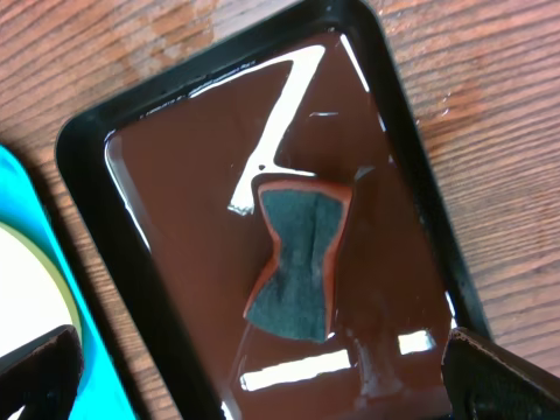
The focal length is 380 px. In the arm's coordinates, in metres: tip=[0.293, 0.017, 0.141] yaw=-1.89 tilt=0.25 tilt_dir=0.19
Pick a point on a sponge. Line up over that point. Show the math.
Sponge: pixel (299, 263)
Going straight down, the gripper lands at: (288, 225)
Error right in the picture ≈ 0.007 m
Error up in the picture ≈ -0.021 m
Picture right, in the arm's axes = (cos(yaw), sin(yaw)) = (cos(-1.89), sin(-1.89)) = (-0.314, -0.949)
Picture up, in the arm's axes = (-sin(yaw), cos(yaw)) = (0.949, -0.314)
Move = error right × picture right + error up × picture up = 0.007 × (-0.314, -0.949) + (-0.021) × (0.949, -0.314) = (-0.022, 0.000) m
Target = tip + move = (0.293, 0.017) + (-0.022, 0.000) = (0.271, 0.017) m
Length of the move = √((-0.022)² + 0.000²) = 0.022 m
Lined up already (within 0.02 m)? 0.022 ≥ 0.02, so no
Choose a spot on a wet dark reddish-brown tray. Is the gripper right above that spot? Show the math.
Wet dark reddish-brown tray: pixel (182, 153)
Going straight down, the gripper lands at: (288, 225)
Error right in the picture ≈ -0.069 m
Error up in the picture ≈ 0.038 m
Picture right, in the arm's axes = (cos(yaw), sin(yaw)) = (cos(-1.89), sin(-1.89)) = (-0.314, -0.949)
Picture up, in the arm's axes = (-sin(yaw), cos(yaw)) = (0.949, -0.314)
Move = error right × picture right + error up × picture up = -0.069 × (-0.314, -0.949) + 0.038 × (0.949, -0.314) = (0.058, 0.054) m
Target = tip + move = (0.293, 0.017) + (0.058, 0.054) = (0.351, 0.071) m
Length of the move = √(0.058² + 0.054²) = 0.079 m
Lined up (within 0.02 m)? 0.079 ≥ 0.02, so no
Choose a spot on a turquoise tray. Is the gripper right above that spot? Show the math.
Turquoise tray: pixel (19, 198)
Going straight down, the gripper lands at: (288, 225)
Error right in the picture ≈ -0.192 m
Error up in the picture ≈ 0.005 m
Picture right, in the arm's axes = (cos(yaw), sin(yaw)) = (cos(-1.89), sin(-1.89)) = (-0.314, -0.949)
Picture up, in the arm's axes = (-sin(yaw), cos(yaw)) = (0.949, -0.314)
Move = error right × picture right + error up × picture up = -0.192 × (-0.314, -0.949) + 0.005 × (0.949, -0.314) = (0.065, 0.181) m
Target = tip + move = (0.293, 0.017) + (0.065, 0.181) = (0.358, 0.198) m
Length of the move = √(0.065² + 0.181²) = 0.192 m
Lined up (within 0.02 m)? 0.192 ≥ 0.02, so no
